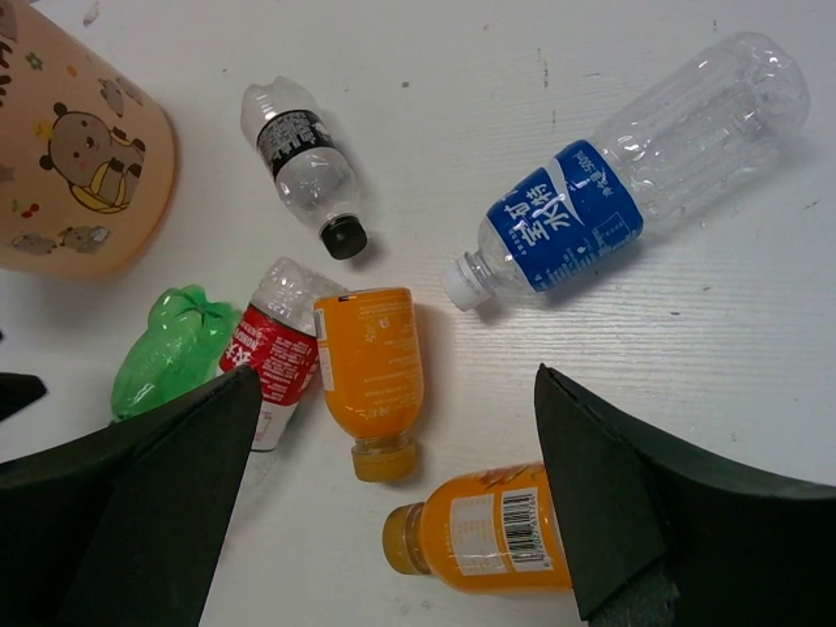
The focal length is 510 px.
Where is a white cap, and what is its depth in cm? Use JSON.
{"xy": [463, 286], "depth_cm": 30.6}
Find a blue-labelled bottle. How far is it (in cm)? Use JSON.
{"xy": [712, 127], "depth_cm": 27.0}
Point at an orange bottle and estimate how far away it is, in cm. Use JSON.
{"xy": [486, 534], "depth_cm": 25.0}
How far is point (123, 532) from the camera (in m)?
0.081
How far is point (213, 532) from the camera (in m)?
0.117
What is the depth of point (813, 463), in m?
0.258
